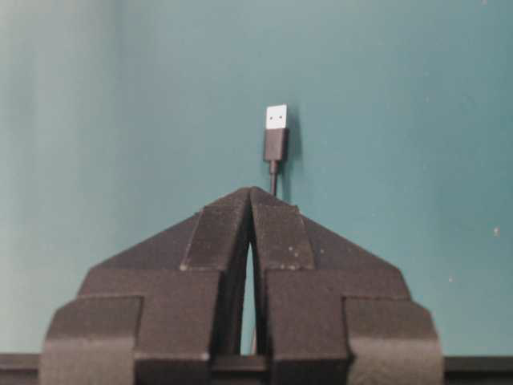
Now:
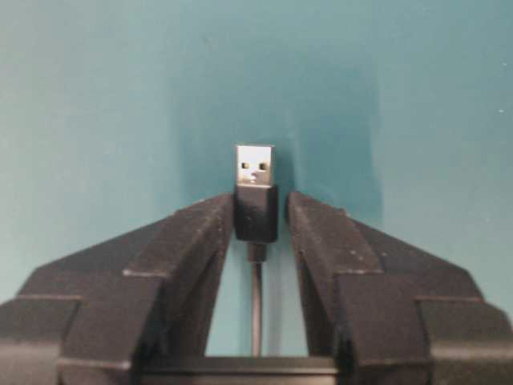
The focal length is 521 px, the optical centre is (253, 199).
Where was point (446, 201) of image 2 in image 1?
[343, 163]
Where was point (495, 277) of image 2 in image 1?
[379, 211]
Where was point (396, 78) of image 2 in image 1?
[308, 96]
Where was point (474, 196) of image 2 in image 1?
[358, 160]
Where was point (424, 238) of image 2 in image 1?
[332, 185]
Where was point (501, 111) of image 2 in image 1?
[367, 113]
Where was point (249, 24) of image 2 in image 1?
[232, 69]
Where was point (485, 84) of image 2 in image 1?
[357, 100]
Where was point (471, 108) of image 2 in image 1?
[351, 112]
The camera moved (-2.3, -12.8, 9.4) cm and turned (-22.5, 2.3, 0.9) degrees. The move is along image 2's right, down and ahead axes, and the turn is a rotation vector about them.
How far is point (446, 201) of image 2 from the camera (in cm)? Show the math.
Match in image 1: (343, 163)
Lens distortion: small
Without the rotation = (343, 163) rotated by (22.5, -2.3, -0.9) degrees = (328, -61)
Parallax in y = -61 - 201 = -262 px
Pixels from centre = -61 - 199 = -260 px
Depth = (focal length * move down - pixels from centre * move ahead) / parallax = (521 * (-12.8) - (-260) * 9.4) / (-262) = (-6668.8 - (-2444)) / (-262) = -4224.8 / (-262) = 16.1 cm
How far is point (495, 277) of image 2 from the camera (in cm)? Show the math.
Match in image 1: (379, 211)
Lens distortion: small
Without the rotation = (379, 211) rotated by (22.5, -2.3, -0.9) degrees = (364, -4)
Parallax in y = -4 - 277 = -281 px
Pixels from centre = -4 - 199 = -203 px
Depth = (focal length * move down - pixels from centre * move ahead) / parallax = (521 * (-12.8) - (-203) * 9.4) / (-281) = (-6668.8 - (-1908.2)) / (-281) = -4760.6 / (-281) = 16.9 cm
